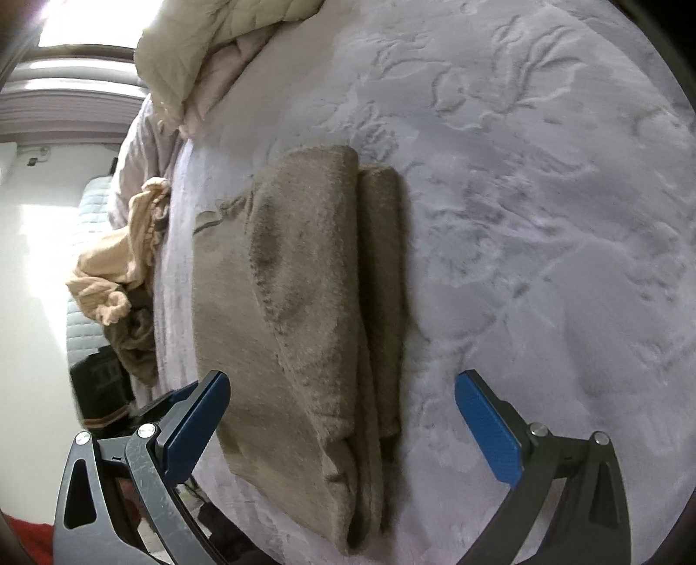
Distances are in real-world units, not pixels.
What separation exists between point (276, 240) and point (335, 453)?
0.139 meters

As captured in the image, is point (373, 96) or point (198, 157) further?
point (198, 157)

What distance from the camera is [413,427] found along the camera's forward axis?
5.53 inches

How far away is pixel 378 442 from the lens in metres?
0.140

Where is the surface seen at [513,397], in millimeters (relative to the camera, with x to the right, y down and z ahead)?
(77, 46, 95)

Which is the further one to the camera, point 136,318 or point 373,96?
point 136,318

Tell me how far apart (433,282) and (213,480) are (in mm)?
489

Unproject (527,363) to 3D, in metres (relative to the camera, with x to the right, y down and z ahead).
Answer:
(0.080, 0.030, 0.093)

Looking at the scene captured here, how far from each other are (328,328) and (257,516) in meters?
0.328

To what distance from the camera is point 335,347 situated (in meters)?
0.138

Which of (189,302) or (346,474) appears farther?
(189,302)

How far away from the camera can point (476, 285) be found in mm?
118

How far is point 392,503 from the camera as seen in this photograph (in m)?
0.140

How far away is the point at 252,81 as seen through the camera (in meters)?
0.282

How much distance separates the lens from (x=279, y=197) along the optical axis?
168 mm

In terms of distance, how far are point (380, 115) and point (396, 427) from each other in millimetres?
196

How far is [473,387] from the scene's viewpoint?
91 mm

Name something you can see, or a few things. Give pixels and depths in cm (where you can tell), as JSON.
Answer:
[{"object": "cream quilt", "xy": [191, 48]}, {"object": "tan garment", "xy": [122, 261], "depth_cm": 62.0}]
